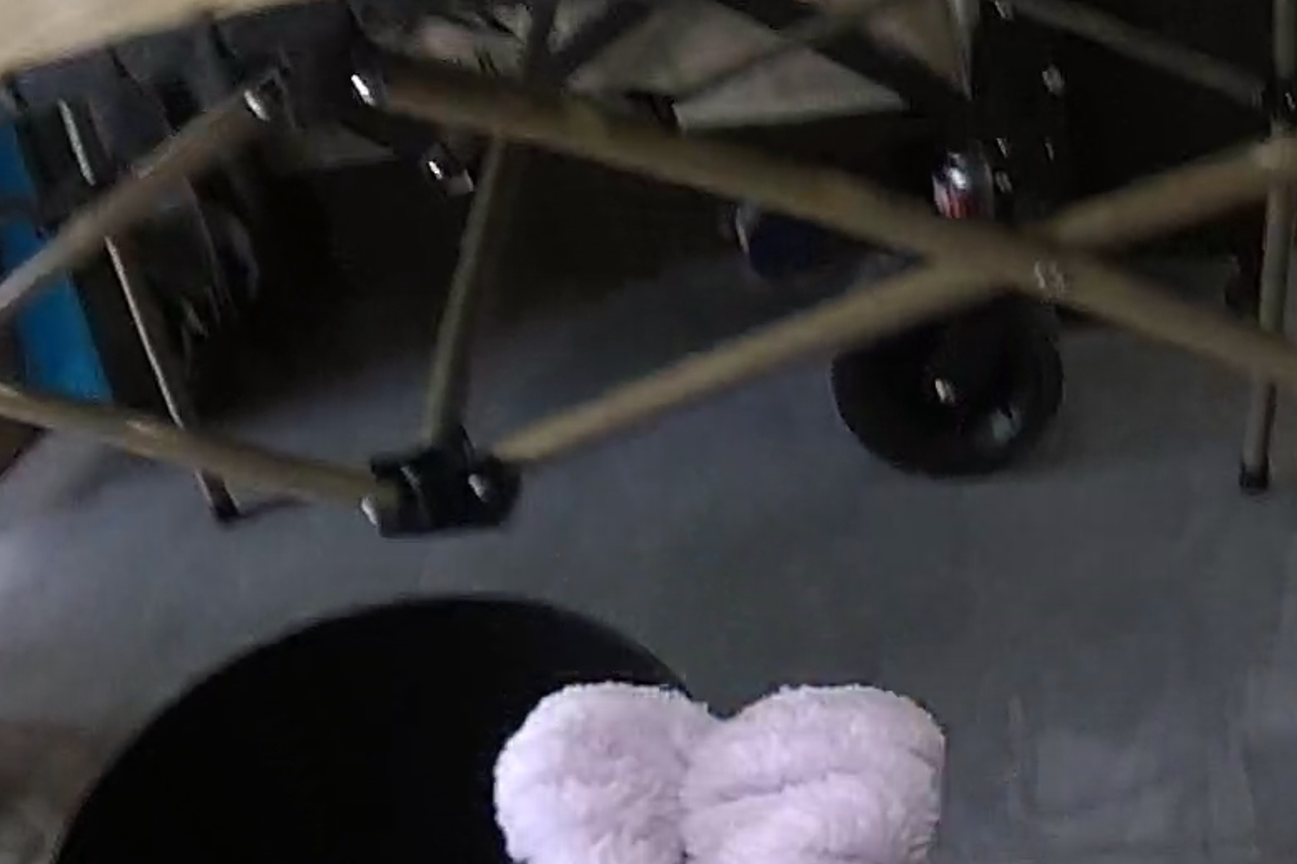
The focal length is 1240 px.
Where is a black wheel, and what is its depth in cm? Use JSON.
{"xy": [958, 398], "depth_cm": 85.5}
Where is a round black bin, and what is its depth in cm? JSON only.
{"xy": [318, 781], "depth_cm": 44.3}
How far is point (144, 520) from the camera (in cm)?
100.8
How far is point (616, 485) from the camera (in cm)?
94.8
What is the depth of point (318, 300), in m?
1.298
